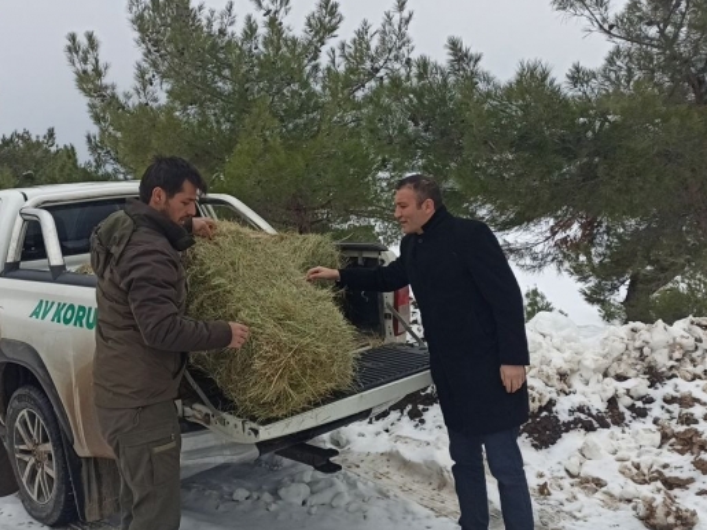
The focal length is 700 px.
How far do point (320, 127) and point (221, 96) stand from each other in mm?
1258

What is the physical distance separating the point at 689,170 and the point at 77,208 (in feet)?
19.6

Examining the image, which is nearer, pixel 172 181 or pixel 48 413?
pixel 172 181

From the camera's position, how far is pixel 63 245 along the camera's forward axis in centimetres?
445

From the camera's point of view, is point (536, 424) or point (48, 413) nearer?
point (48, 413)

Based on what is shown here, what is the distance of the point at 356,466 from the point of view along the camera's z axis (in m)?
4.98

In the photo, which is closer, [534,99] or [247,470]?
[247,470]

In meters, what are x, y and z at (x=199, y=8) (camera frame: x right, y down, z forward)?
(-1.92, -3.20, 8.67)

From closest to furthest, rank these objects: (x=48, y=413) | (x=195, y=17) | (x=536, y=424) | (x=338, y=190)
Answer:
1. (x=48, y=413)
2. (x=536, y=424)
3. (x=338, y=190)
4. (x=195, y=17)

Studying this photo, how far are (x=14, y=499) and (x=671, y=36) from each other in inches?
317

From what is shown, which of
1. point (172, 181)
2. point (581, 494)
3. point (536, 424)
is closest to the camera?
point (172, 181)

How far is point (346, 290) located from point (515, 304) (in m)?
1.25

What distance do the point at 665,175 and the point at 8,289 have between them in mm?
6273

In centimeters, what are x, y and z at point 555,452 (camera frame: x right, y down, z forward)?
(139, 129, 500)

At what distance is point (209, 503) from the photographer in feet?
14.2

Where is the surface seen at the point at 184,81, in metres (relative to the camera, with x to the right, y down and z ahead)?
(-2.03, -2.20, 8.31)

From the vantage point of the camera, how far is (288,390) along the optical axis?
3000 millimetres

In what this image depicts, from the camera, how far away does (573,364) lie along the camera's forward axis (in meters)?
5.86

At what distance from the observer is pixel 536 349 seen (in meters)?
6.21

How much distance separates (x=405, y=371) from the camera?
3.72 m

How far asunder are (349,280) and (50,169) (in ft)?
29.4

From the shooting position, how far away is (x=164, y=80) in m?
8.68

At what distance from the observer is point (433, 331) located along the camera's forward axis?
353 centimetres
